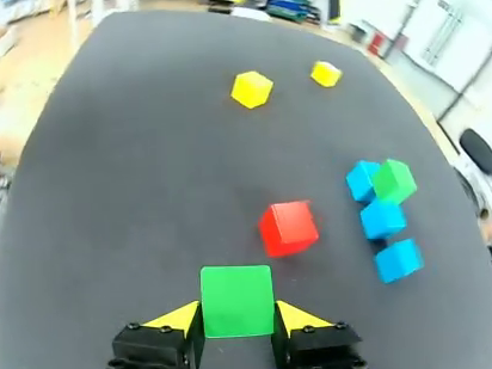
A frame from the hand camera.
From the camera's view, does putting your hand on the left side of the green cube at [237, 293] and pushing move the green cube at [237, 293] toward the blue cube at [399, 260]?
Options: no | yes
Answer: yes
If the two were slid sideways, each keeping its distance from the camera, until they overlapped in the picture, which of the green cube at [237, 293] or the red cube at [288, 227] would be on top?
Options: the red cube | the green cube
Answer: the green cube
Should the camera pan right to bring the blue cube at [399, 260] to the centre of the shot?
Options: yes | no
Answer: yes
